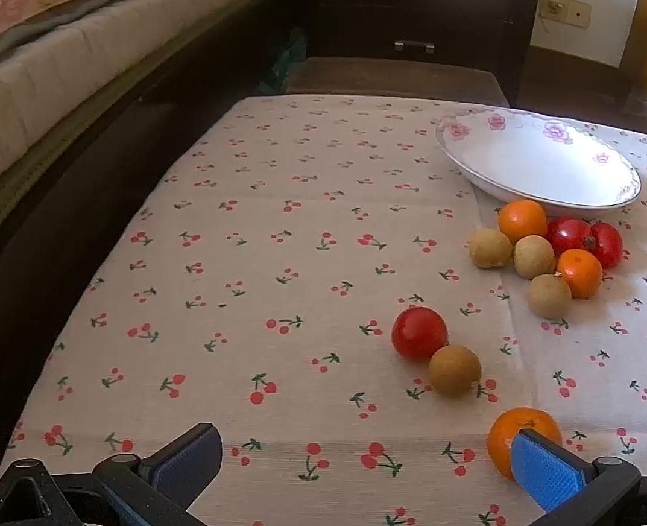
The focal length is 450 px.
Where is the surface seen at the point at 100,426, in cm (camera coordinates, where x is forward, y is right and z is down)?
(19.5, -11.3, 7.6)

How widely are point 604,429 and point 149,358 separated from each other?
0.244 metres

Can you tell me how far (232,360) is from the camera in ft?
0.746

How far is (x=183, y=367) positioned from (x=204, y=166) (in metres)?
0.212

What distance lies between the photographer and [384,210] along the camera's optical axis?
327 mm

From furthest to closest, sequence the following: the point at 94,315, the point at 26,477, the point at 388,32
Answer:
the point at 388,32
the point at 94,315
the point at 26,477

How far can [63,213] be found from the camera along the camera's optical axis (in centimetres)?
27.7

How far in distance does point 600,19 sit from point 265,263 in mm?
1491

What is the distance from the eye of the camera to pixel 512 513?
0.162 m

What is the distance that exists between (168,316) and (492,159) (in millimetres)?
301

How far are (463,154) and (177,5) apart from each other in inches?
13.45

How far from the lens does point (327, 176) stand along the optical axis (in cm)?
36.6

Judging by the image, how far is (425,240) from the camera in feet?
0.991

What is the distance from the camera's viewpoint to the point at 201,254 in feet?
0.953

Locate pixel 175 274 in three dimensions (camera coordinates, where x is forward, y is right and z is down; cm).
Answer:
(27.6, -9.3, 0.5)

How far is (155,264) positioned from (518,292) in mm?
233

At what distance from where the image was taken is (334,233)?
1.005 ft

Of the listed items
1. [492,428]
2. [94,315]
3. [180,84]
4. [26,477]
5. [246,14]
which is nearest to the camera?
[26,477]

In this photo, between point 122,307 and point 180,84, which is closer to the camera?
point 122,307

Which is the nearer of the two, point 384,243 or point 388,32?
point 384,243

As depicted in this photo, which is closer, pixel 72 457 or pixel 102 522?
pixel 102 522

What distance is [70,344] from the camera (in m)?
0.233

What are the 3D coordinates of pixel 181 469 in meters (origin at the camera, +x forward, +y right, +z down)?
(0.105, -0.038, 0.052)
